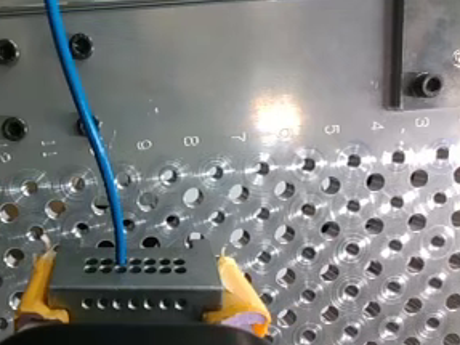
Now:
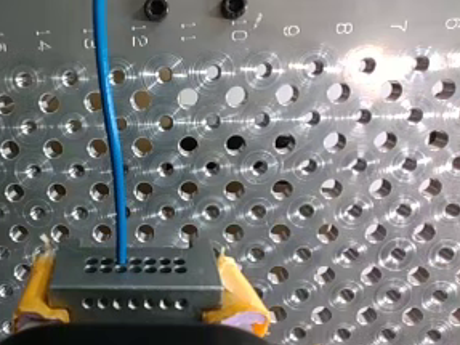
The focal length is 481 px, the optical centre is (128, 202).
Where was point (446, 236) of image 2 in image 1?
[305, 319]
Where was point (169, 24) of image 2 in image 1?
[29, 142]
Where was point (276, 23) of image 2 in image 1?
[129, 139]
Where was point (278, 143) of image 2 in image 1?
[145, 245]
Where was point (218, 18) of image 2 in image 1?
[77, 136]
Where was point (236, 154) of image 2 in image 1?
hidden
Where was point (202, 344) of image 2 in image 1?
on the gripper
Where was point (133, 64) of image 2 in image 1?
out of view
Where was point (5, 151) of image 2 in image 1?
out of view
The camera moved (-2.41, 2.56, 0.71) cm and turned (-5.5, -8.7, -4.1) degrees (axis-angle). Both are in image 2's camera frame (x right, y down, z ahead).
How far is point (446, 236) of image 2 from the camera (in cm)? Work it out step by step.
Match in image 1: (305, 319)
Lens distortion: small
Without the rotation = (305, 319) rotated by (5.5, 8.7, 4.1) degrees = (381, 293)
Parallax in x = 381 - 446 = -65 px
Pixels from centre = 381 - 128 = 253 px
Depth = (focal length × move right - pixels from centre × move ahead) / parallax = (481 × (-2.41) - 253 × 0.71) / (-65) = (-1159.21 - 179.63) / (-65) = -1338.84 / (-65) = 20.6 cm
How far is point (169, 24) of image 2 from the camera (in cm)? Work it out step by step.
Match in image 1: (29, 142)
Lens distortion: small
Without the rotation = (29, 142) rotated by (5.5, 8.7, 4.1) degrees = (108, 92)
Parallax in y = 92 - 24 = 68 px
Pixels from centre = 92 - 202 = -110 px
Depth = (focal length × move down - pixels from centre × move ahead) / parallax = (481 × 2.56 - (-110) × 0.71) / 68 = (1231.36 - (-78.1)) / 68 = 1309.46 / 68 = 19.3 cm
